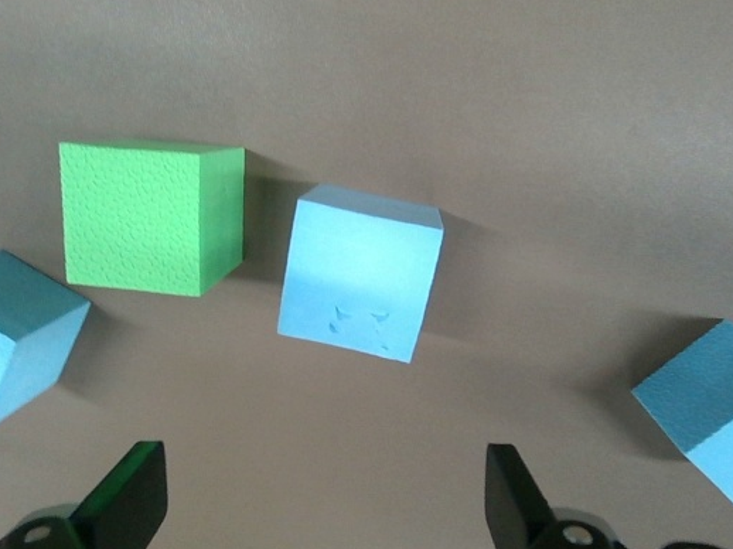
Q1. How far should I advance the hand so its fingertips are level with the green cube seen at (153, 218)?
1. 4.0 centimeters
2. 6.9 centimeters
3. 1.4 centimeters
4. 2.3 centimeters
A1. 2.

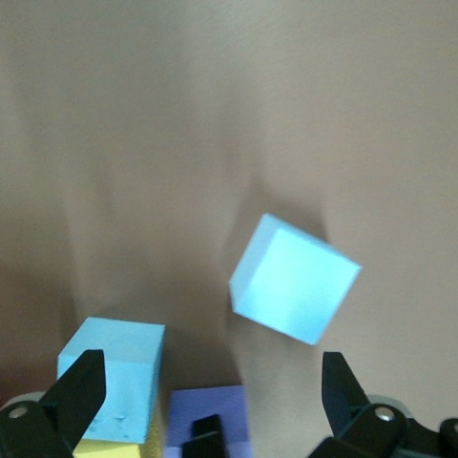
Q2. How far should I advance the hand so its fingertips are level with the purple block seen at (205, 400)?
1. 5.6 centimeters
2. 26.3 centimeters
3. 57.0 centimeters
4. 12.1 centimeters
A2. 4.

